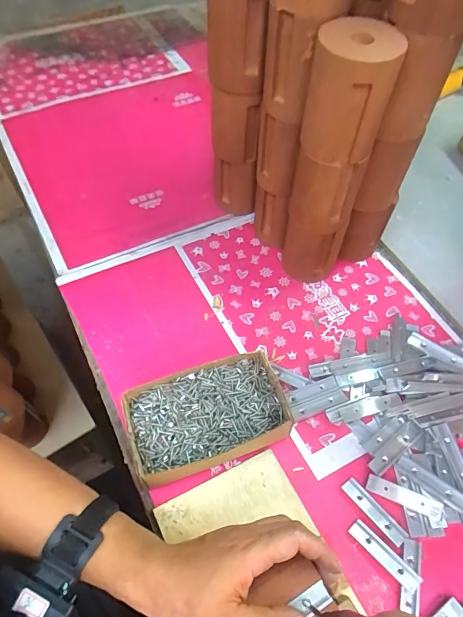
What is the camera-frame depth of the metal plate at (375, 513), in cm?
43.4
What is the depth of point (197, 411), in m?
0.433
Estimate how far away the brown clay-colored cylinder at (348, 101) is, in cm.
39.1
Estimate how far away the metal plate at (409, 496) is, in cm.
43.6
